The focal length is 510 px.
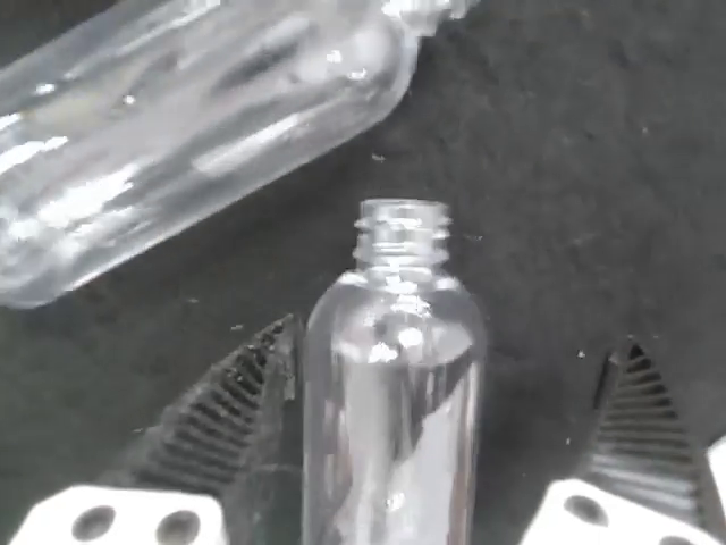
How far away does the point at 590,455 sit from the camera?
0.279 ft

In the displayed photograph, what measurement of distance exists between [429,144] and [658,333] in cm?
8.4

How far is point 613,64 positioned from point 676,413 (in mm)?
86

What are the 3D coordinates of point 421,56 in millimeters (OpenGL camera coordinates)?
(16, 51, -127)

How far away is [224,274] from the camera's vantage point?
134 mm

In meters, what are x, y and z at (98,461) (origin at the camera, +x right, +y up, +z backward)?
(-0.071, -0.054, -0.142)

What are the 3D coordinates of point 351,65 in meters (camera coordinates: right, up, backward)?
(-0.001, 0.048, -0.124)

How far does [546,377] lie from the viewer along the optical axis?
0.146m

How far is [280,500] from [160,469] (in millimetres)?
74

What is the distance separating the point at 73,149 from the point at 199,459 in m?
0.083

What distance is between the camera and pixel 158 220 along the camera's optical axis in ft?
0.425

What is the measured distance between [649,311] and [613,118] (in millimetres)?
54

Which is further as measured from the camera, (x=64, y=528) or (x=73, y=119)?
(x=73, y=119)

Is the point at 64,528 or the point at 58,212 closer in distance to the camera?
the point at 64,528

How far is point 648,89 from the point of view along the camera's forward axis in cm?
13.2

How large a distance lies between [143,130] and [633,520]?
0.125 meters

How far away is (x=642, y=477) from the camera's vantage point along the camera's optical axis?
0.080 m

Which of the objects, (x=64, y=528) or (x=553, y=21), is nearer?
(x=64, y=528)

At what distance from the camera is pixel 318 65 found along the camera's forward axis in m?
0.123

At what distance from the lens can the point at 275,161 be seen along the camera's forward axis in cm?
12.9

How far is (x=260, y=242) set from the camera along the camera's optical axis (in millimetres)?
133
